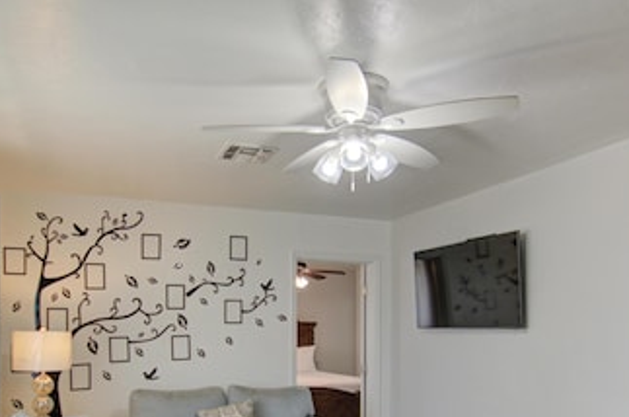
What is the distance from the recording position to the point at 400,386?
5272 millimetres

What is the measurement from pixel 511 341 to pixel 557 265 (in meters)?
0.67

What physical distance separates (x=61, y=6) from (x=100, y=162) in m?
1.91

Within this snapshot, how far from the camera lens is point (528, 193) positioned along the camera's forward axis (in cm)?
398

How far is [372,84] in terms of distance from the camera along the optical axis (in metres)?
2.41

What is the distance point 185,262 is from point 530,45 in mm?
3419

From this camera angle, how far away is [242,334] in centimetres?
495

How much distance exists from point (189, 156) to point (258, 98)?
1.06 metres

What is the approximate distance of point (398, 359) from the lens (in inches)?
210

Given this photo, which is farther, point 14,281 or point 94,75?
point 14,281

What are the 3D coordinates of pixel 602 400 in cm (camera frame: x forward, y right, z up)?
(320, 164, -109)

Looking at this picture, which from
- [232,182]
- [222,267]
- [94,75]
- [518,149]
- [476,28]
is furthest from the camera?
[222,267]

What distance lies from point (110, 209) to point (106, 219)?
0.09 m

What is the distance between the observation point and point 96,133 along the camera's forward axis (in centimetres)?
318

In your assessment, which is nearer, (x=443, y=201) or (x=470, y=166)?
(x=470, y=166)

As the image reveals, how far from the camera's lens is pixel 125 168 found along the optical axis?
388 centimetres

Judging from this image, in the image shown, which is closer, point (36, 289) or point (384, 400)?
point (36, 289)

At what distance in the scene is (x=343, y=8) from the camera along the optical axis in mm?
1939

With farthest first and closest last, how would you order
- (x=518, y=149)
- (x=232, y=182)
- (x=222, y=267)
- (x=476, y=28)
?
(x=222, y=267) > (x=232, y=182) > (x=518, y=149) > (x=476, y=28)

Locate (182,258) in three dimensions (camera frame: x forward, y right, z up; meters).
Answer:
(4.87, -1.11, -0.43)

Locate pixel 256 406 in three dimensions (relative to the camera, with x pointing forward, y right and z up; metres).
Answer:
(4.50, -0.47, -1.59)

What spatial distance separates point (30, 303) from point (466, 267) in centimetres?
335

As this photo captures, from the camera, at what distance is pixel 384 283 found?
5.50 m
